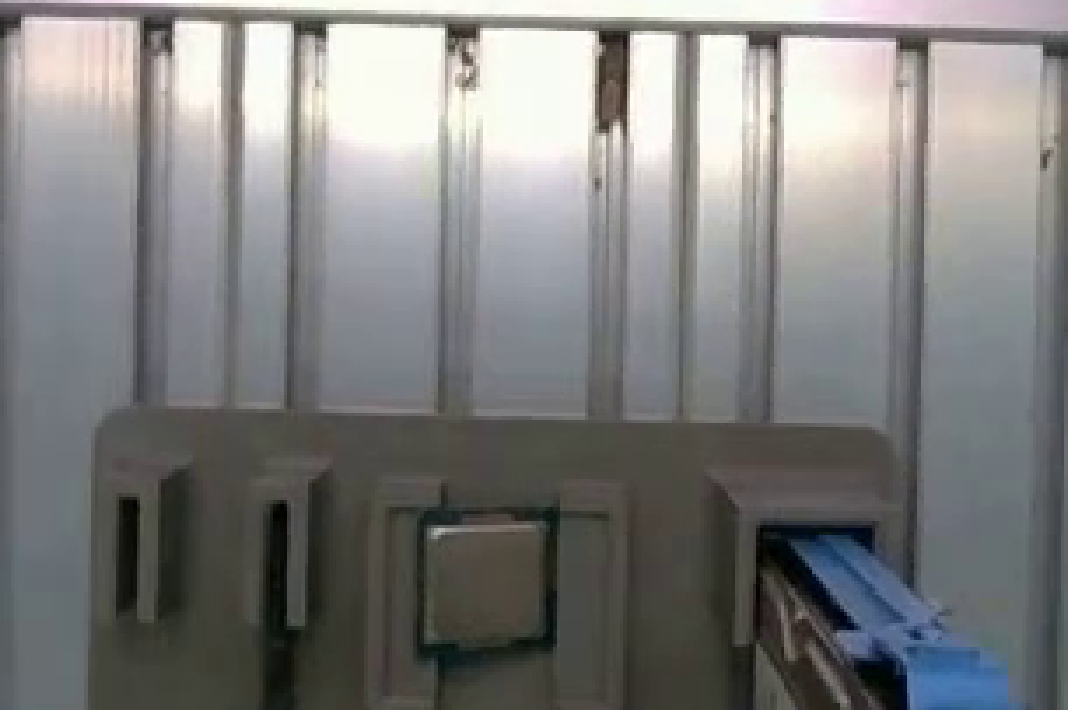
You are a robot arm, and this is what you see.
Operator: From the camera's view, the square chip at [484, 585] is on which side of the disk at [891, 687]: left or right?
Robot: left
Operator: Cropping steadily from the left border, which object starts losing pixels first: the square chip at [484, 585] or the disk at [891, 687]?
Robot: the square chip
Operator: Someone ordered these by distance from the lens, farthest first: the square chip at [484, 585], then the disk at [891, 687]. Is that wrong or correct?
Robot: correct
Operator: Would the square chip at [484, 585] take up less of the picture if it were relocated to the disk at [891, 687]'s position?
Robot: no
